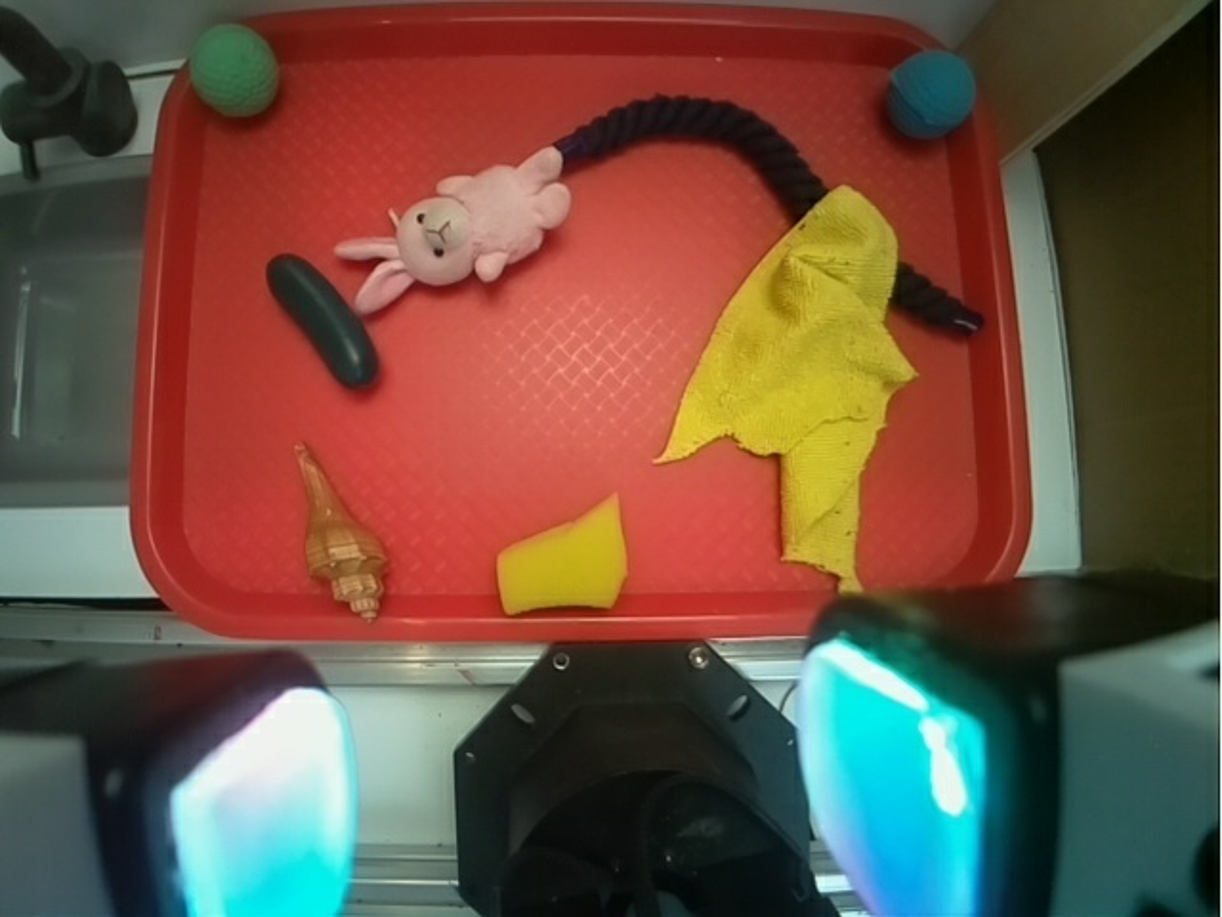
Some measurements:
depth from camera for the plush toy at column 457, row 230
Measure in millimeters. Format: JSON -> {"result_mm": 253}
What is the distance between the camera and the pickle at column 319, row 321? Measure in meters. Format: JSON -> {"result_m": 0.266}
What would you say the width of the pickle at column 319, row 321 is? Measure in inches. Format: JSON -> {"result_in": 0.9}
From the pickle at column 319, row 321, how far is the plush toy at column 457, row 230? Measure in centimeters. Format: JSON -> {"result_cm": 7.1}
